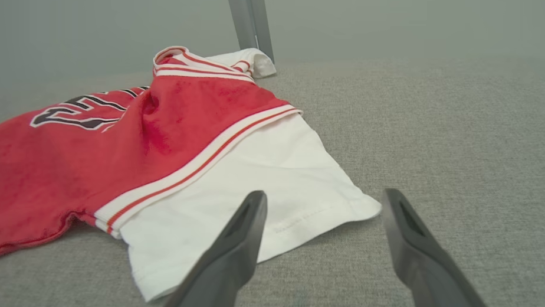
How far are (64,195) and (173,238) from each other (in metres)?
0.091

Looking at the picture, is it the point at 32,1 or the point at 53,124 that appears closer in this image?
the point at 53,124

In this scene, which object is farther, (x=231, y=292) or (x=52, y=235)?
(x=52, y=235)

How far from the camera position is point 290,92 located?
0.302 m

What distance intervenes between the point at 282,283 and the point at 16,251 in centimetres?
16.8

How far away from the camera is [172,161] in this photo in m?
0.219

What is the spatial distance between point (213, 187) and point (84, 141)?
0.337 feet

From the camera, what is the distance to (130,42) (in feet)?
2.382

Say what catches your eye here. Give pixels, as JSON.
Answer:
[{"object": "white sleeve", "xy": [267, 188]}]

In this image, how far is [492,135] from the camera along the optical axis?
206mm

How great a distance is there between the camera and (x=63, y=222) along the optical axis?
0.184 metres

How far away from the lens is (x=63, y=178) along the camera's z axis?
20.7 centimetres

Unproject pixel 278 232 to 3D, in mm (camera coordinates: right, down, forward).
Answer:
(3, 44, 162)

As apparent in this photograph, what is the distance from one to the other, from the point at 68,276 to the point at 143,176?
6.9cm

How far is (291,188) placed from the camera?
17.9 cm

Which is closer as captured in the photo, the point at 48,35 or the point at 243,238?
the point at 243,238

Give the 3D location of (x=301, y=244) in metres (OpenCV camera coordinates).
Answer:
(0.016, 0.050, 0.157)

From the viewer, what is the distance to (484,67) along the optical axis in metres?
0.308
